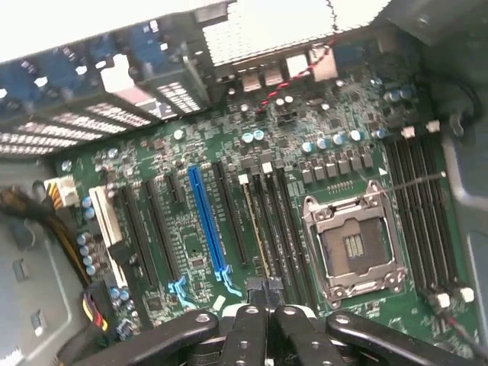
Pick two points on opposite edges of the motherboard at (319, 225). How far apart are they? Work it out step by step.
True size ≈ 30.7 cm
Edges: (109, 290), (448, 186)
Size in pixels = √((448 - 109)² + (290 - 186)²) = 355 px
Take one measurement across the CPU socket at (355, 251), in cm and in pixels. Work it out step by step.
True size ≈ 8.4 cm
Edges: (343, 200), (365, 292)
Size in pixels = √((365 - 343)² + (292 - 200)²) = 95 px
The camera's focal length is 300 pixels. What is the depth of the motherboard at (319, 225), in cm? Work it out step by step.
Distance = focal length × true size / size in pixels = 300 × 30.7 / 355 = 25.9 cm
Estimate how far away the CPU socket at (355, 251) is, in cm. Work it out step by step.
Distance = focal length × true size / size in pixels = 300 × 8.4 / 95 = 26.5 cm
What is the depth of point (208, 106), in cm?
24.1
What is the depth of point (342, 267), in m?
0.26
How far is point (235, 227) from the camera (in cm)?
25.1
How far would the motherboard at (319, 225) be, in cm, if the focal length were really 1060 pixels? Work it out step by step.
Distance = focal length × true size / size in pixels = 1060 × 30.7 / 355 = 91.7 cm
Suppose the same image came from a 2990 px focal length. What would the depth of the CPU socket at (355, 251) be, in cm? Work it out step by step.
Distance = focal length × true size / size in pixels = 2990 × 8.4 / 95 = 264.4 cm
